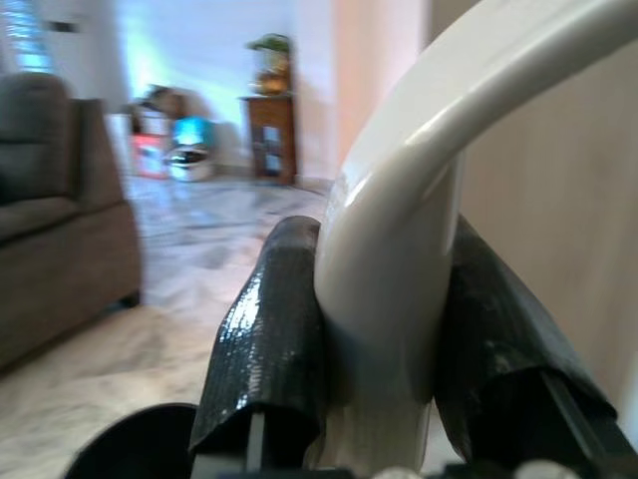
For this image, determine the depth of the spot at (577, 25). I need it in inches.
2.5in

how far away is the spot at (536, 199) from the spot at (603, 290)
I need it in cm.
22.8cm

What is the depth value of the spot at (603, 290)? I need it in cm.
80.7cm

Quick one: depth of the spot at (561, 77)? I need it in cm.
6.8cm

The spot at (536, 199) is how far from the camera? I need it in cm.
80.5cm

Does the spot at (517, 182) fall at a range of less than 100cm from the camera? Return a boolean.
True

